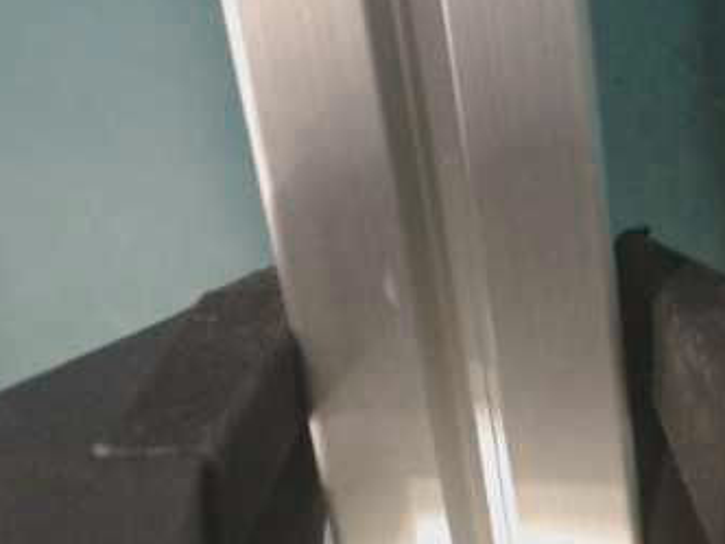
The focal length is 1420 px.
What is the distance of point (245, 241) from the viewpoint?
0.711 ft

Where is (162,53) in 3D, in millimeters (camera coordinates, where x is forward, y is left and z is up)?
(204, 29, 31)

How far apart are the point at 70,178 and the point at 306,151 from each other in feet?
0.327

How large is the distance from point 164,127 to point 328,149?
9.2 centimetres

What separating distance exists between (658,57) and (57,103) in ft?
0.285

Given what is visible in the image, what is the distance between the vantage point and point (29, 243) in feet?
0.719

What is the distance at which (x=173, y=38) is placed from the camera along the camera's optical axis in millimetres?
203

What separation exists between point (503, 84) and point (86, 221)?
0.366ft

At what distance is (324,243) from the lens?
0.410 feet

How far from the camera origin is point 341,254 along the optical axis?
0.125 m

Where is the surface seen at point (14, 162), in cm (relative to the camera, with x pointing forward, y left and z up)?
(21.3, 5.2, 1.6)

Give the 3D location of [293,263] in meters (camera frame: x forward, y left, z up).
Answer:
(0.126, 0.006, 0.001)

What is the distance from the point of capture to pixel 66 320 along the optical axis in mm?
225

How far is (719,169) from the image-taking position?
0.206 m

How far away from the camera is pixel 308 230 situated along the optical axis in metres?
0.125

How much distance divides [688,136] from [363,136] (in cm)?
9.6

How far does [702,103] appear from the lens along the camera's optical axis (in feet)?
0.661
